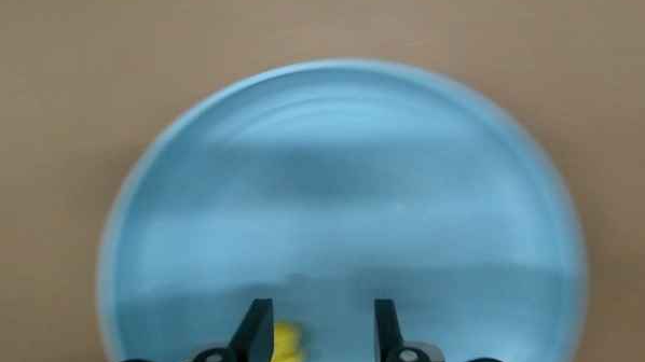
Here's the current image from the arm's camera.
fingers to the blue plate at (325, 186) forward along the approach axis ... 3cm.
EE vertical move in image to aim at the blue plate ... Up.
